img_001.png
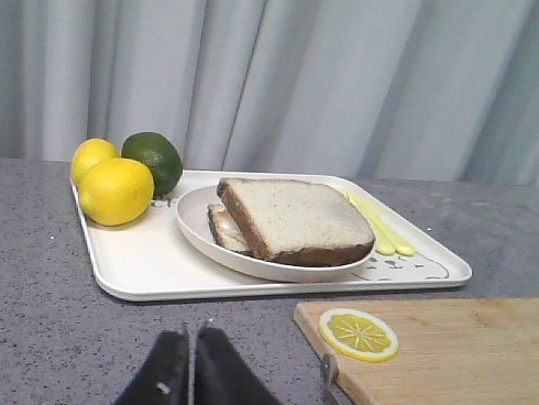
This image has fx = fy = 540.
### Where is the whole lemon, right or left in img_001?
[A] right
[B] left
[B] left

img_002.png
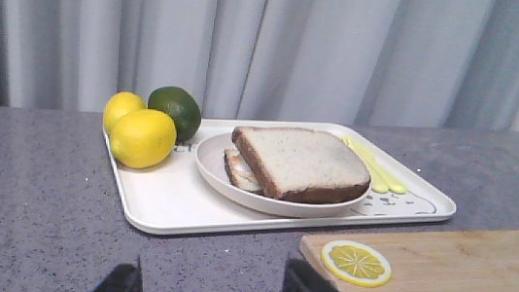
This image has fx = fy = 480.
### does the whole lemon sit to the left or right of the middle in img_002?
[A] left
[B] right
[A] left

